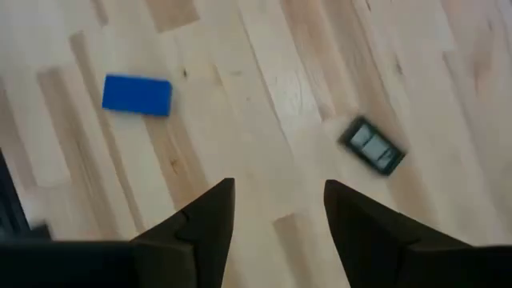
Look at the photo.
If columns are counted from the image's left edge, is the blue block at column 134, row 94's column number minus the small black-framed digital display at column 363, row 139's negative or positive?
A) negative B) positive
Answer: A
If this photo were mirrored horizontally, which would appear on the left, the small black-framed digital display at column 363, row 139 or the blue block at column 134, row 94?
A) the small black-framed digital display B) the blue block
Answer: A
